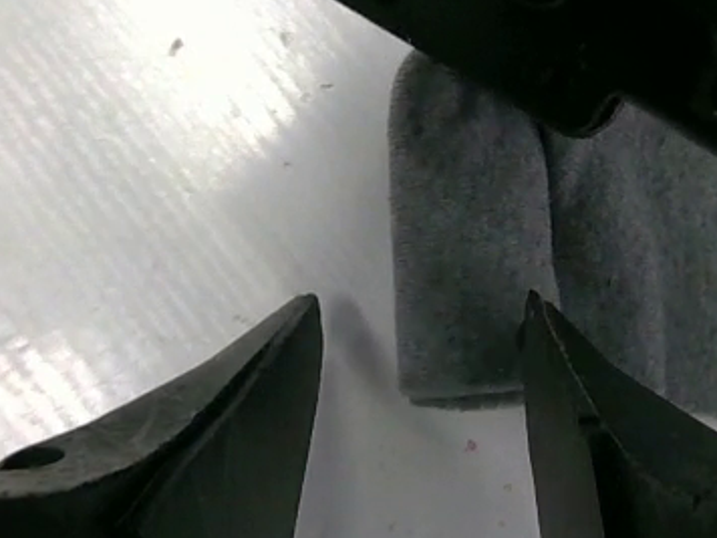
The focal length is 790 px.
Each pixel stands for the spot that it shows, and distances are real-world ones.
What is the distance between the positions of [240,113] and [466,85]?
50mm

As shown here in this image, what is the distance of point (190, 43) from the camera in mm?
176

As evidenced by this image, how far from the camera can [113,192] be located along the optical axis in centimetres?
17.2

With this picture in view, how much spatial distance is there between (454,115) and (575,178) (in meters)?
0.032

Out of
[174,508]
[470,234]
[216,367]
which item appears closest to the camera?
[174,508]

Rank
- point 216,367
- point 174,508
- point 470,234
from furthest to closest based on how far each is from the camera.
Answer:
1. point 470,234
2. point 216,367
3. point 174,508

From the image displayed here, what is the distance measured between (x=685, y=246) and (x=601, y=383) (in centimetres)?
9.3

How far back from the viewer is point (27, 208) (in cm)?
17.1

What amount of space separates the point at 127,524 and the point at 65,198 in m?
0.119

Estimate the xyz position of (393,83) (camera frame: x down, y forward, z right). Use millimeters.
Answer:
(-42, 177, 8)

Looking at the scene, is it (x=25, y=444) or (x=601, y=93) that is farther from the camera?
(x=25, y=444)

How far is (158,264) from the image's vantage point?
171mm

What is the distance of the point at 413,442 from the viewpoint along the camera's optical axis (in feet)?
0.559

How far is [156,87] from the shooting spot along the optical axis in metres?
0.175

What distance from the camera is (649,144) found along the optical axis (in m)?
0.180

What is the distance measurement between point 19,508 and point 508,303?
0.123 metres

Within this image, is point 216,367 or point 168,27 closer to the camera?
point 216,367

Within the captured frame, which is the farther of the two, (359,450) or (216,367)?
(359,450)

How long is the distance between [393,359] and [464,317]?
0.020 m

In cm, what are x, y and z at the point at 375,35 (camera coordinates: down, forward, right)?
(-5.4, 17.9, 0.4)

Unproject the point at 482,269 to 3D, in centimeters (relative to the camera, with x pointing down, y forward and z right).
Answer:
(0.0, 16.1, 2.5)

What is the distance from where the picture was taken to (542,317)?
0.132 meters

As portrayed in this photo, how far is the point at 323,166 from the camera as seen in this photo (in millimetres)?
175
